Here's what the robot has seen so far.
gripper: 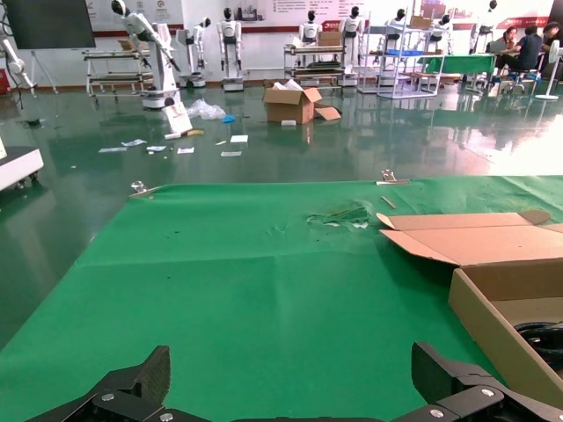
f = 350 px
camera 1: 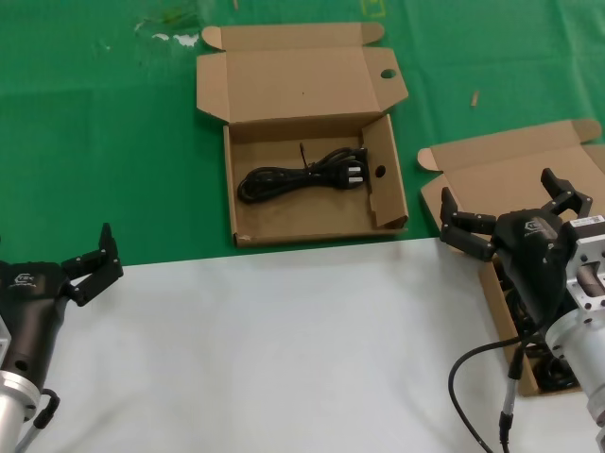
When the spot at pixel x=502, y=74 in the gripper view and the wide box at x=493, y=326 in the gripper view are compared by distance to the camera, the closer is the wide box at x=493, y=326 in the gripper view.
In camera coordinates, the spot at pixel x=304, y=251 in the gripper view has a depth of 56cm.
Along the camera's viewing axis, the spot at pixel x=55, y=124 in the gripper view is 410cm out.
